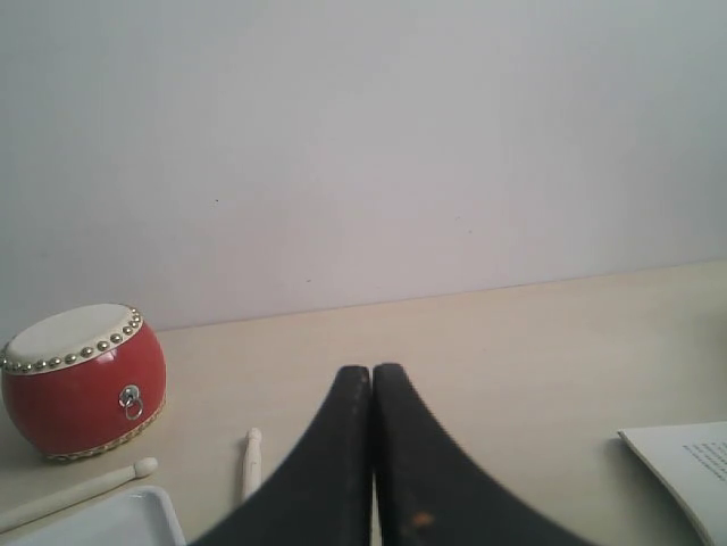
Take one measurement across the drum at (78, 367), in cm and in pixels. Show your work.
Physical size ≈ 14.0 cm
Opposite edges: (61, 313), (106, 449)
Apparent size = √((106 - 61)² + (449 - 313)²) = 143 px
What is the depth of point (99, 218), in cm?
67.4
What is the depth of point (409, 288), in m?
0.70
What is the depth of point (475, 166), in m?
0.65
